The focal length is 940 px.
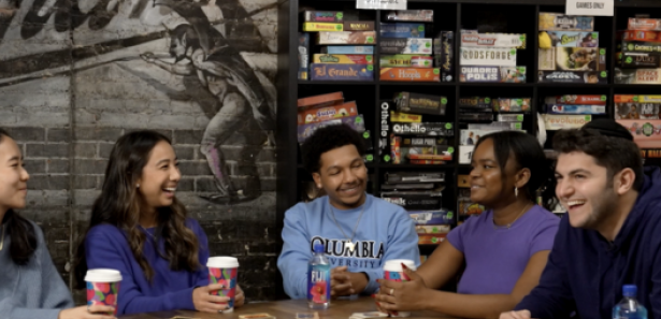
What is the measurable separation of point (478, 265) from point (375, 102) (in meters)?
1.85

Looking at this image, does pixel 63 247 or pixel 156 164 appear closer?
pixel 156 164

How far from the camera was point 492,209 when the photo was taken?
3.56 meters

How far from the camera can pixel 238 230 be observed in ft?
17.7

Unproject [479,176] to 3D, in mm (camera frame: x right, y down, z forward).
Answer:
(563, 65, 3528)

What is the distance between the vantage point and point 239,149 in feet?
17.6

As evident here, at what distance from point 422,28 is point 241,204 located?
1.44 metres

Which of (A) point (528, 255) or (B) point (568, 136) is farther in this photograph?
(A) point (528, 255)

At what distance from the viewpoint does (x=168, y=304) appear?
10.4ft

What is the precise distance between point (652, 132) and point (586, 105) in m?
0.41

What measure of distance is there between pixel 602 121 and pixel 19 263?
1.92 metres

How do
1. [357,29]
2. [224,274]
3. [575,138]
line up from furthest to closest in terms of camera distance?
1. [357,29]
2. [224,274]
3. [575,138]

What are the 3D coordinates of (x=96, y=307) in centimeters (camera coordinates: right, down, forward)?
(-68, 43, 273)

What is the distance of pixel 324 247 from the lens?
3.72m

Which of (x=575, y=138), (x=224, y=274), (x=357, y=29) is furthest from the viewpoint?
(x=357, y=29)

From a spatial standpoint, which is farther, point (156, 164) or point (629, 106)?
point (629, 106)

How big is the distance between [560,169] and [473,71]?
259 centimetres

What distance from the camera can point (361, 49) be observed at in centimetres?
508

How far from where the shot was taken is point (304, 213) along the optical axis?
151 inches

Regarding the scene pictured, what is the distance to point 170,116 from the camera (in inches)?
207

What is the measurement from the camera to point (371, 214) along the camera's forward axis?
12.4 ft

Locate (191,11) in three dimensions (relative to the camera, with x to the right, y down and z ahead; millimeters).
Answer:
(-776, -830, 5257)

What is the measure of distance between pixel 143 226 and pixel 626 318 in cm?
182
